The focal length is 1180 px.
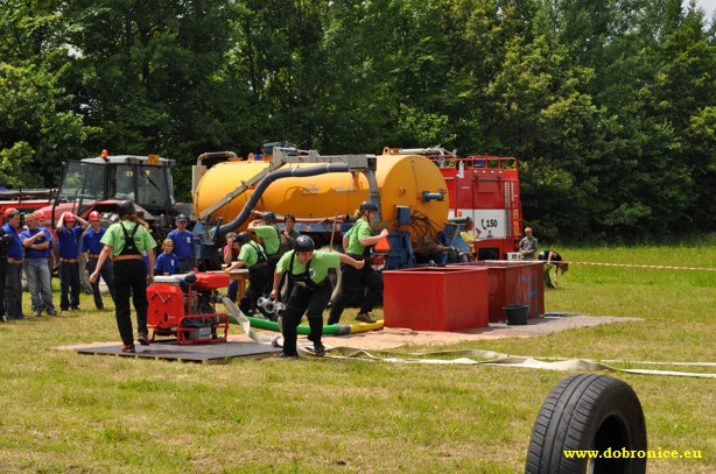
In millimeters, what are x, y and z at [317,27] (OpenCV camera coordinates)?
(-1637, -8542, 48062)

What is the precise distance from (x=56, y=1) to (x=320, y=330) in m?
30.3

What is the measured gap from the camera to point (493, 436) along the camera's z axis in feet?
30.2

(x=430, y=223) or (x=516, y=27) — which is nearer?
(x=430, y=223)

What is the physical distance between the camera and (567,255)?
1849 inches

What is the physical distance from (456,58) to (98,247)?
121 ft

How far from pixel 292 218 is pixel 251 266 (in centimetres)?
253

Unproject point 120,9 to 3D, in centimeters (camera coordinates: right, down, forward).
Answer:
(-816, -782, 4062)

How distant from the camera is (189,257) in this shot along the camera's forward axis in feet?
68.8

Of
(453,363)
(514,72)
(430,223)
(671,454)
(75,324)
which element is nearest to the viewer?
(671,454)

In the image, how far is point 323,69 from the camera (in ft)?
155

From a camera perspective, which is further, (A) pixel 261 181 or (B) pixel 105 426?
(A) pixel 261 181

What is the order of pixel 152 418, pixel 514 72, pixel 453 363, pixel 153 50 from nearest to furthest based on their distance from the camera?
pixel 152 418, pixel 453 363, pixel 153 50, pixel 514 72

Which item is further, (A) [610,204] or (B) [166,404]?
(A) [610,204]

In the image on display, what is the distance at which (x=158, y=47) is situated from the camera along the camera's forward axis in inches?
1575

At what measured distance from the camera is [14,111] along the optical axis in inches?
1415

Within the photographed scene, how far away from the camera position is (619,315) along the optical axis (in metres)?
20.9

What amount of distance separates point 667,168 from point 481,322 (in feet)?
156

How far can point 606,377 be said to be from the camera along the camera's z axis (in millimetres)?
6074

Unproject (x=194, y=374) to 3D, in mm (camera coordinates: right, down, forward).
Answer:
(-1733, 1455, 12492)

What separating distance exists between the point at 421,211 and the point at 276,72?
2743cm

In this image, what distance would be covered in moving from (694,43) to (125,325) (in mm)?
56668

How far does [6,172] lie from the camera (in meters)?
34.5
